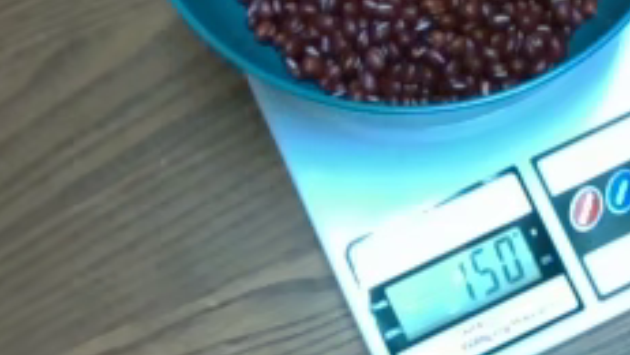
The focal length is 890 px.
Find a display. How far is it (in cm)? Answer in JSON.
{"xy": [486, 271], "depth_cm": 31.2}
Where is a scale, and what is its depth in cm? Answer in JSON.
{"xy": [516, 217], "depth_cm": 31.4}
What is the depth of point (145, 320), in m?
0.329
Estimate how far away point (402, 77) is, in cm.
28.8
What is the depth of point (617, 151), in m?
0.318
